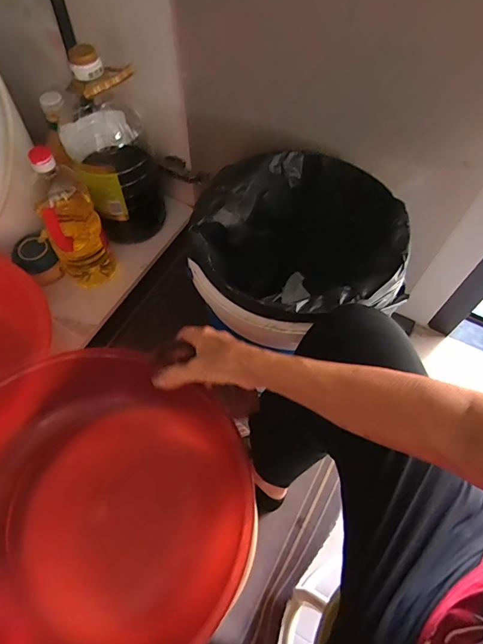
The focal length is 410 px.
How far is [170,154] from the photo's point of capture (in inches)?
32.99

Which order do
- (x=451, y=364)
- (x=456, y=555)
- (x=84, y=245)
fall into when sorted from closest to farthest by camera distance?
(x=456, y=555), (x=84, y=245), (x=451, y=364)

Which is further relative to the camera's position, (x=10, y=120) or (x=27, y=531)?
(x=10, y=120)

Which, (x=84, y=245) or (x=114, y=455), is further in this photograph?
(x=84, y=245)

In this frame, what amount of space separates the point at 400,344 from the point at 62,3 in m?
0.758

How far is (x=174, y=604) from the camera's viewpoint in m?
0.577

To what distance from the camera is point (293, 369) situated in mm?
379

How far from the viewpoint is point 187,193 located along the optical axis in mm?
857

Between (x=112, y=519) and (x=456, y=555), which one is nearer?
(x=456, y=555)

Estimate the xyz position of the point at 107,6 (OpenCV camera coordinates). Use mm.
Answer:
(-213, -500, 649)

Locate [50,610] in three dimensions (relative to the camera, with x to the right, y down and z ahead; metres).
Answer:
(-0.257, 0.388, 0.537)

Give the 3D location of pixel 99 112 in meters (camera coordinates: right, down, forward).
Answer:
(-0.228, -0.335, 0.653)

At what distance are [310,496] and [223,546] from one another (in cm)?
17.5

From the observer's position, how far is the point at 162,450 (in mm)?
644

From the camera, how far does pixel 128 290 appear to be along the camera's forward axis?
87.5 centimetres

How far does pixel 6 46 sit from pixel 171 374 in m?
0.780

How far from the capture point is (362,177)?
1.956 feet

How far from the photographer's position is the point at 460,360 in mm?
886

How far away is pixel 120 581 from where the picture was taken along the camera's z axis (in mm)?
581

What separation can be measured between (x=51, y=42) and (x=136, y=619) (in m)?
0.969

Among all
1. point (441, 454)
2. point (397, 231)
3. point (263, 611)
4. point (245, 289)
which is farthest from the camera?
point (245, 289)

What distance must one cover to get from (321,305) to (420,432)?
0.193m

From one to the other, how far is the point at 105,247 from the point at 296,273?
1.186ft
